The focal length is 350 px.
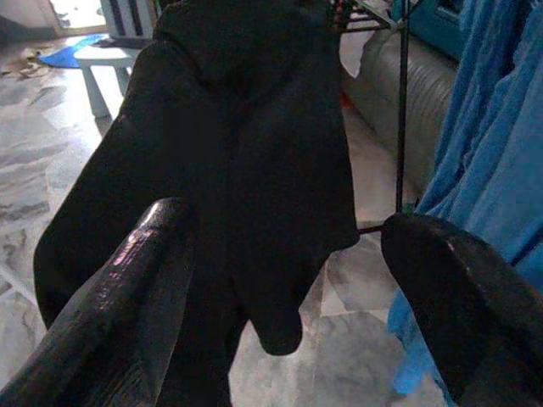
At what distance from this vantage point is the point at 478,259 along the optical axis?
0.07 meters

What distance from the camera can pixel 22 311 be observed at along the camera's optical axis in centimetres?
84.3

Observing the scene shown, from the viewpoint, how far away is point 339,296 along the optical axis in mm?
834

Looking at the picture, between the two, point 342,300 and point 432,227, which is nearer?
point 432,227

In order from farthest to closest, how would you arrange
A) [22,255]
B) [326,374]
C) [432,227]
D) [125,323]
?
[22,255], [326,374], [432,227], [125,323]

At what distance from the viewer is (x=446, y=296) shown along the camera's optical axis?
0.07m

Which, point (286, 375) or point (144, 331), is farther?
point (286, 375)

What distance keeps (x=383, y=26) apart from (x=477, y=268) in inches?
34.81

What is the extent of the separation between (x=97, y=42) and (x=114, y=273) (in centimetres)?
163.5

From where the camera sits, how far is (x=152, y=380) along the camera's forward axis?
66 millimetres

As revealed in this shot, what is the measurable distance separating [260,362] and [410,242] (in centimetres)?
72.8

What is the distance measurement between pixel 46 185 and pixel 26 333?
1.841 ft

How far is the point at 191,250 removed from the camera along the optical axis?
90 mm

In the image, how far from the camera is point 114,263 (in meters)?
0.06

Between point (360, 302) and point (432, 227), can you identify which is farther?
point (360, 302)

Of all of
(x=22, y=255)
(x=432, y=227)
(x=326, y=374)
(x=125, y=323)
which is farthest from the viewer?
(x=22, y=255)

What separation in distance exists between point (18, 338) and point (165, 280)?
969mm

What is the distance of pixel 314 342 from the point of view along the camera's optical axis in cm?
76.0

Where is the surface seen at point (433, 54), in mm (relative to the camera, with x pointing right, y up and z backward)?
(388, 361, -825)

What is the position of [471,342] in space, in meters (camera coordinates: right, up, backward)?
(0.037, -0.026, -0.064)

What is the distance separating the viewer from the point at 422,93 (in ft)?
2.74

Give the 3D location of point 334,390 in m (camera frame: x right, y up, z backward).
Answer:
(0.123, -0.373, -0.689)
